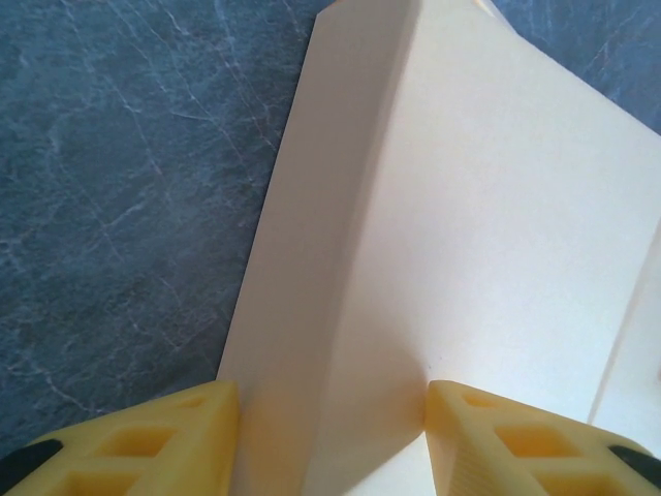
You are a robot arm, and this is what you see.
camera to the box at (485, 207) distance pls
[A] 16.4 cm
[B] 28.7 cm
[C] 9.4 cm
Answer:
C
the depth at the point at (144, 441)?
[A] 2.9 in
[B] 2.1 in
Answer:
A
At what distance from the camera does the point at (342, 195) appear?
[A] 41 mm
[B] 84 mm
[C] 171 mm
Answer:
B
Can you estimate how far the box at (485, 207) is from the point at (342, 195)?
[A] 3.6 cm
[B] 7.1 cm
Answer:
A
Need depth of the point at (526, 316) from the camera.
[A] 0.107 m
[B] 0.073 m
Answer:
A
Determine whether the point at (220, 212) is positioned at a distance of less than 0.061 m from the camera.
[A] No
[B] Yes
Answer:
A
